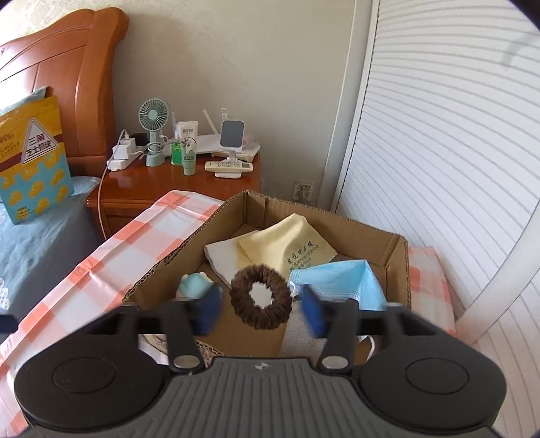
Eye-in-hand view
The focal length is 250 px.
If the two objects were slid sideways until they lined up along the camera's line of sight, which would block the other from view, the blue face mask or the brown scrunchie?
[a] the brown scrunchie [b] the blue face mask
Answer: a
A laser rangefinder at the camera fires one pulse that strikes both the brown scrunchie and the blue face mask. Does the reflection off the brown scrunchie come back later?
[a] no [b] yes
Answer: a
In the camera image, which one lacks the other on its right side: the blue face mask or the brown scrunchie?
[a] the blue face mask [b] the brown scrunchie
Answer: a
From the viewpoint of someone looking back toward the camera, is the blue face mask right of the brown scrunchie?
[a] no [b] yes
Answer: a
